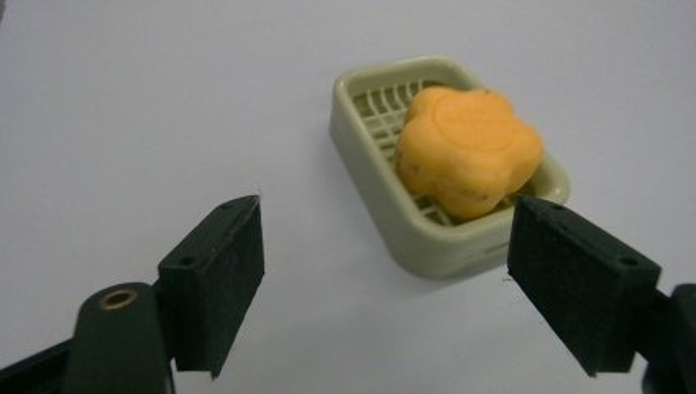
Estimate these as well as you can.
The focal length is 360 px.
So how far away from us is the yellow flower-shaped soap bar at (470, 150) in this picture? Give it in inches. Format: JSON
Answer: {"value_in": 5.8}
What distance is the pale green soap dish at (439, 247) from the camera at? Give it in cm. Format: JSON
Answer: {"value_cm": 14.7}
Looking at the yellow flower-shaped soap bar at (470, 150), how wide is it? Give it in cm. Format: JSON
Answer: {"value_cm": 6.3}
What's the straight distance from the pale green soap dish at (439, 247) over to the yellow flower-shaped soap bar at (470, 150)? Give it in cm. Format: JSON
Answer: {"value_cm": 4.2}
